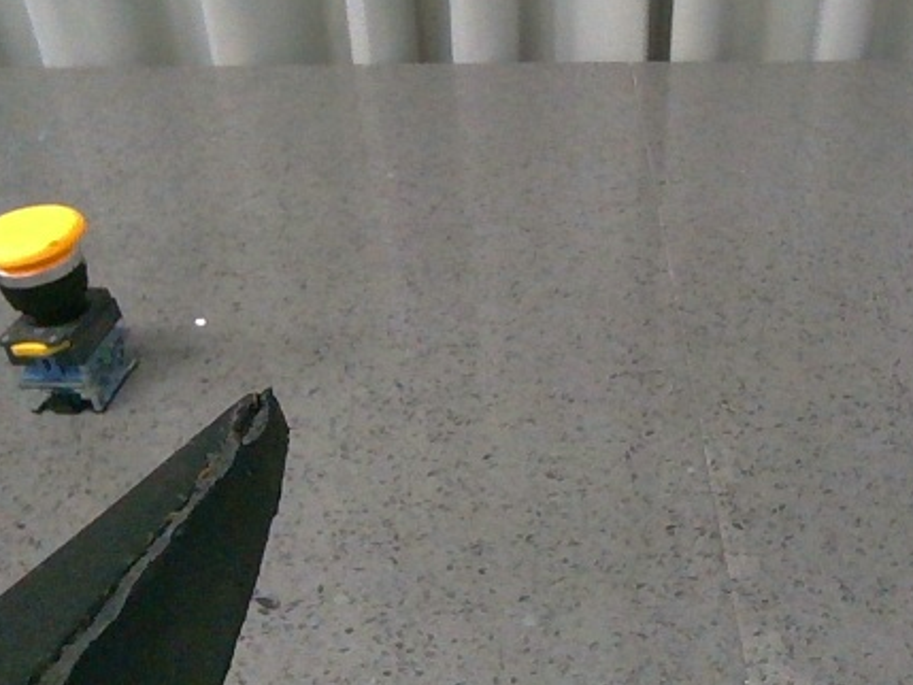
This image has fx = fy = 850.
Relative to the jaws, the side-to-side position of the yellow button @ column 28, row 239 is 19.0 cm left.
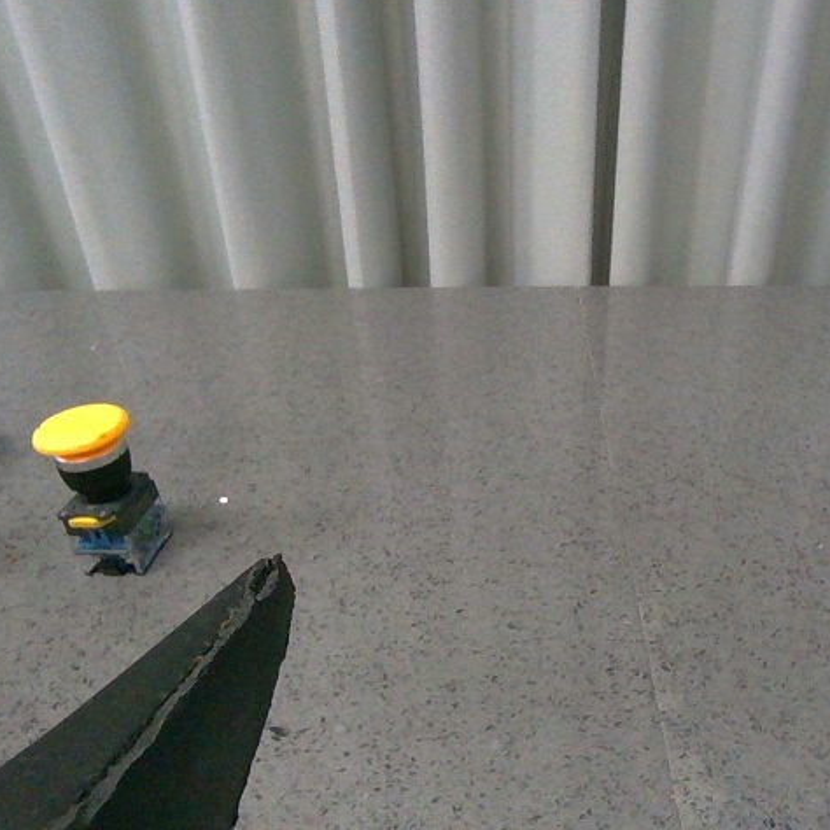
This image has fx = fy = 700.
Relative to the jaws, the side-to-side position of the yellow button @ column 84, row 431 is 18.8 cm left.
